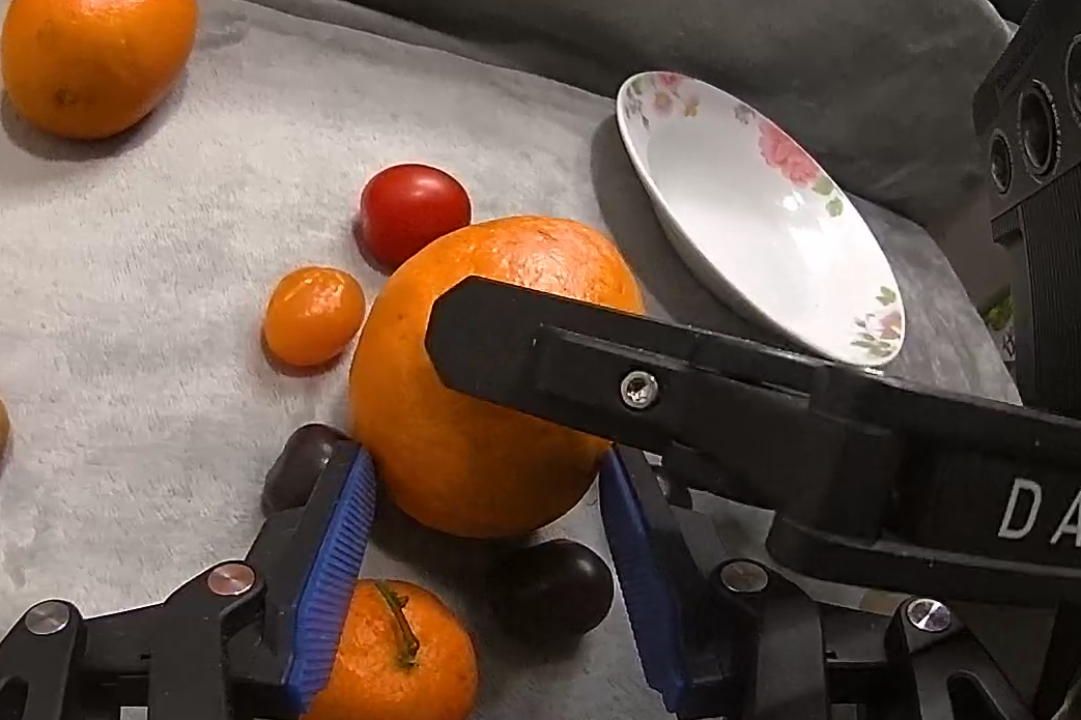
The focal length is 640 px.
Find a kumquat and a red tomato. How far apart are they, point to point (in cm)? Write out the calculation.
Kumquat: at (315, 315), depth ~ 15.0 cm
Red tomato: at (414, 211), depth ~ 17.8 cm
Gap across the image ~ 3.5 cm
Depth gap = 17.8 - 15.0 = 2.8 cm
Straight-line distance = sqrt(gap across the image**2 + depth gap**2) = sqrt(3.5**2 + 2.8**2) = 4.5 cm
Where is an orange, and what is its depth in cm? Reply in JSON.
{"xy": [449, 451], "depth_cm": 10.9}
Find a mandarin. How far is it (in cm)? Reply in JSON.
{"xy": [396, 683], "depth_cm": 9.3}
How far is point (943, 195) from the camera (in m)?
0.444
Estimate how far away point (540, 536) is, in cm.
15.6
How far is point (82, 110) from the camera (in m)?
0.150
